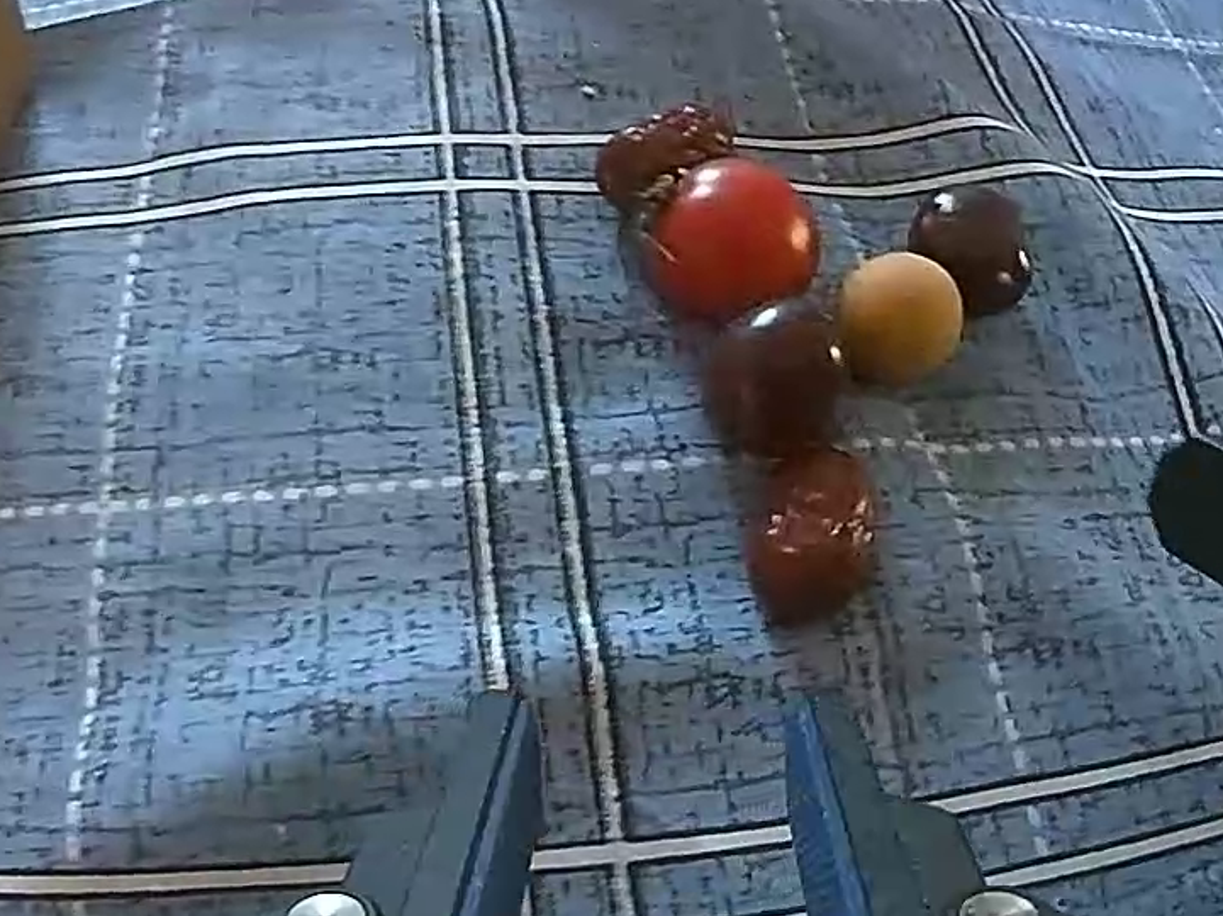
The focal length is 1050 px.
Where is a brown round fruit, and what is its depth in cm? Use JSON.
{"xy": [772, 375], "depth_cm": 18.1}
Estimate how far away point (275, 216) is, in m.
0.207
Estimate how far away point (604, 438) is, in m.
0.191
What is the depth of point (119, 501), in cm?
17.0
